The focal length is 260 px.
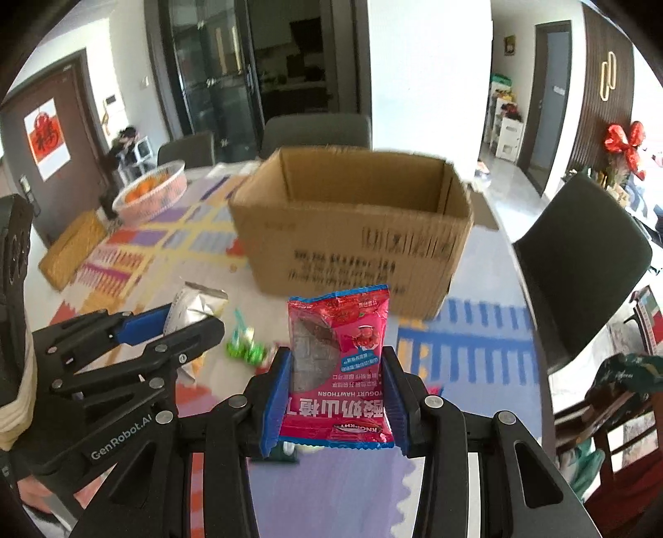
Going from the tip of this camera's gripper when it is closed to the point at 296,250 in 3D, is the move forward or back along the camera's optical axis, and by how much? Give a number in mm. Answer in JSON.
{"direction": "forward", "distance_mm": 128}

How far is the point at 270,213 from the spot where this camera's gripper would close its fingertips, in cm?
15.4

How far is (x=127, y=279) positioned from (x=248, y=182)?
37.0 cm

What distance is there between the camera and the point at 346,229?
220 millimetres

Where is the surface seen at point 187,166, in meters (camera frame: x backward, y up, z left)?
(-0.786, 0.456, 0.568)

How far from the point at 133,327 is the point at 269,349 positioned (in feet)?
0.59

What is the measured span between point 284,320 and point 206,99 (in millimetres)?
1912

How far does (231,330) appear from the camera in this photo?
1.018 feet

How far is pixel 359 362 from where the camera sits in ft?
0.37

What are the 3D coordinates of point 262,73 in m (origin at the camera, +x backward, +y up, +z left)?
(-2.621, 3.048, 1.048)

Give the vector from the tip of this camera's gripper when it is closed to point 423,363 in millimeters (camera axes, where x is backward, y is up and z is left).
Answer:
(-136, -52, -97)

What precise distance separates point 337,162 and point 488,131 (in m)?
3.94

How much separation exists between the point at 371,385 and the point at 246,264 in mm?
334

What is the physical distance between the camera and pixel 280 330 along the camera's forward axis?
0.31 meters

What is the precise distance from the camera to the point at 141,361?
0.08 meters

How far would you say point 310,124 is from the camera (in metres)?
0.70

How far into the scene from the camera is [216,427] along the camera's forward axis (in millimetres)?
62

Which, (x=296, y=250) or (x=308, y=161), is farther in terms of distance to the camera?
(x=308, y=161)

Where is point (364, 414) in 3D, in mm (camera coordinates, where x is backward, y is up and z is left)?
(-104, -58, -13)

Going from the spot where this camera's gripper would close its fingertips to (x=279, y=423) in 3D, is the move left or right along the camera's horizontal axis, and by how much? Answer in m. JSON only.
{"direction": "left", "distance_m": 0.022}

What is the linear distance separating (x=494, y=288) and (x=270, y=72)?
13.061 ft

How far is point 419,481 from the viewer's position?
0.595 ft

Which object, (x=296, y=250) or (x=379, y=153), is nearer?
(x=296, y=250)

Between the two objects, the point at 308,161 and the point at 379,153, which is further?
the point at 308,161

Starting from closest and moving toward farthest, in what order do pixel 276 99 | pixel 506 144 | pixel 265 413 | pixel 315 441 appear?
pixel 265 413 → pixel 315 441 → pixel 506 144 → pixel 276 99

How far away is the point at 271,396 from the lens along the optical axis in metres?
0.08

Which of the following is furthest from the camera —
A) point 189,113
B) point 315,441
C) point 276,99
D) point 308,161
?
point 276,99
